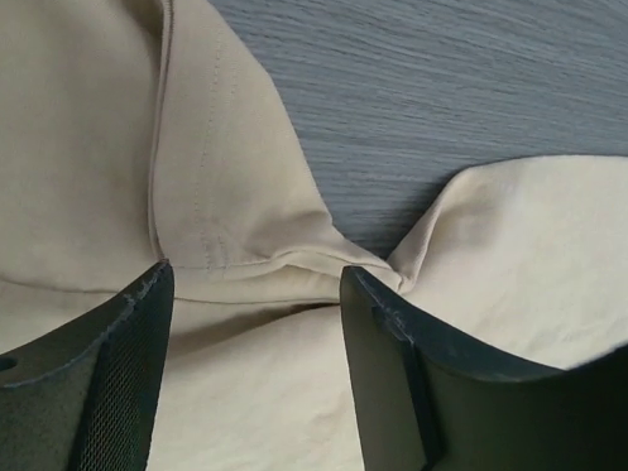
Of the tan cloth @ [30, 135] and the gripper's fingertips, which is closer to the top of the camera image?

The tan cloth @ [30, 135]

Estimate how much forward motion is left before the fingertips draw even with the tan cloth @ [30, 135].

Around 3.4 centimeters

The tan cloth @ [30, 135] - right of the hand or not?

No

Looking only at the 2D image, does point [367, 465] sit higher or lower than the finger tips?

Lower

